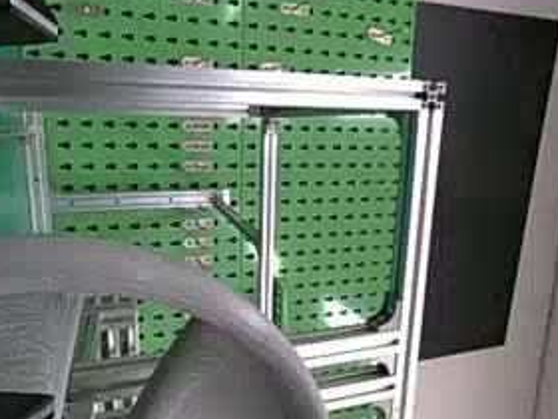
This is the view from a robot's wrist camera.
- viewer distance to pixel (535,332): 179 cm
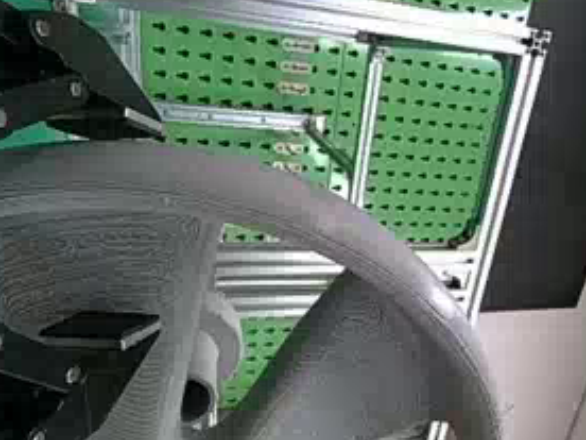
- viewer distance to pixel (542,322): 172 cm
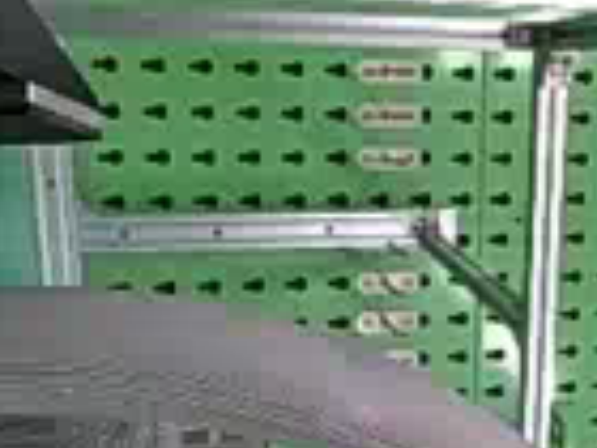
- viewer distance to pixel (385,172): 111 cm
